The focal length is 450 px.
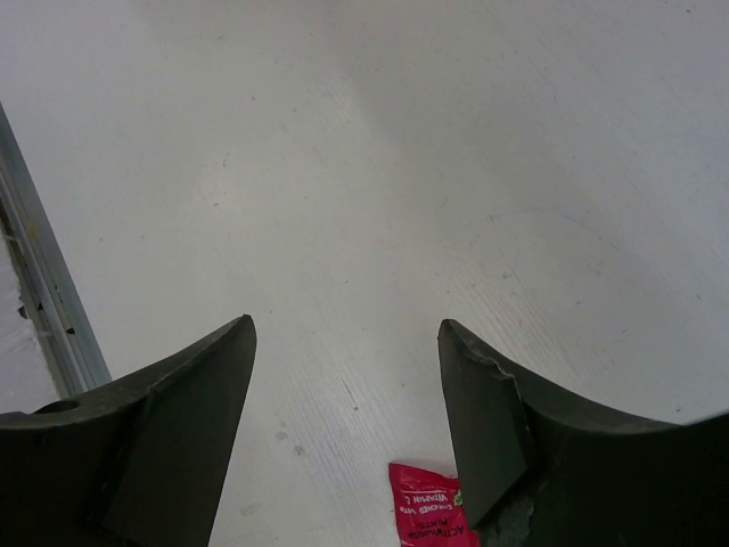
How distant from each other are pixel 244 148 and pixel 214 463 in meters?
0.280

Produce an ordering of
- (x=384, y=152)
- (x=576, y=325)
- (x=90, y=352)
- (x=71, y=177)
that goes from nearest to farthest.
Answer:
(x=576, y=325) < (x=384, y=152) < (x=90, y=352) < (x=71, y=177)

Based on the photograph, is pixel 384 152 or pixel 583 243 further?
pixel 384 152

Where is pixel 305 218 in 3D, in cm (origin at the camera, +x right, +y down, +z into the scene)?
(-4.3, -4.5, 32.5)

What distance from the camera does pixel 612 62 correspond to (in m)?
0.301

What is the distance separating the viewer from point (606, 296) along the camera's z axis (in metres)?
0.277

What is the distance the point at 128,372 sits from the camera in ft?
1.087

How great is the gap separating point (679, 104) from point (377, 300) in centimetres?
23.6

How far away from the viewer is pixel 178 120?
0.360 meters

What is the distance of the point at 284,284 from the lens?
319 millimetres

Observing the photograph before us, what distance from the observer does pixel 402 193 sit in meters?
0.314

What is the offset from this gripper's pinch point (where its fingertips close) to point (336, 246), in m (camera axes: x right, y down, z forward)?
(-0.014, -0.040, 0.167)

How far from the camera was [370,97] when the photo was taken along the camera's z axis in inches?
13.03

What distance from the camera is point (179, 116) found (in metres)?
0.361

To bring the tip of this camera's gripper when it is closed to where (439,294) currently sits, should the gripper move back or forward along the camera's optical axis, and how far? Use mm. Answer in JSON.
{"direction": "forward", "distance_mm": 148}

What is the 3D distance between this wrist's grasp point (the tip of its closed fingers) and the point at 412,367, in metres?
0.153

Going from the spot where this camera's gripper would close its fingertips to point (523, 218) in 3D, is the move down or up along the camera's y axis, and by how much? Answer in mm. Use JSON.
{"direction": "up", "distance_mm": 58}

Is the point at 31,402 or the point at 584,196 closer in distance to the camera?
the point at 584,196

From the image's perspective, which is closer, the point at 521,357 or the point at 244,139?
the point at 521,357

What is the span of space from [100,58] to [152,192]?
143 mm

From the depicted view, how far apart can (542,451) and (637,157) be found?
11.32 inches

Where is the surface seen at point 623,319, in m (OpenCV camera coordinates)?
(0.160, 0.024, 0.273)

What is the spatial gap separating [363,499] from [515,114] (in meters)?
0.277

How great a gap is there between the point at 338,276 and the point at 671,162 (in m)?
0.229

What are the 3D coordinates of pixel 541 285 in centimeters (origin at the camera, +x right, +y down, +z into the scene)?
(11.4, 0.3, 28.6)

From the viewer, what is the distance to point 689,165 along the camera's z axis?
28.0cm

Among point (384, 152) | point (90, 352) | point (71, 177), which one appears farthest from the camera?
point (71, 177)
